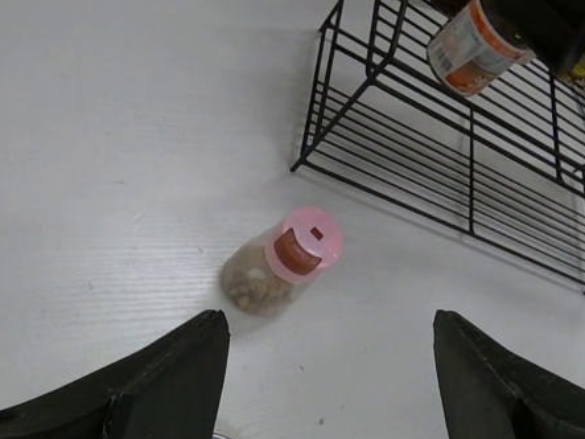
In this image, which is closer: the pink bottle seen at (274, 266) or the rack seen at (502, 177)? The closer one is the pink bottle.
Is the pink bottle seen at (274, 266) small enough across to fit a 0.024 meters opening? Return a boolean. false
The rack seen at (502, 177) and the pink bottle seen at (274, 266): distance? The distance is about 40.6 centimeters.
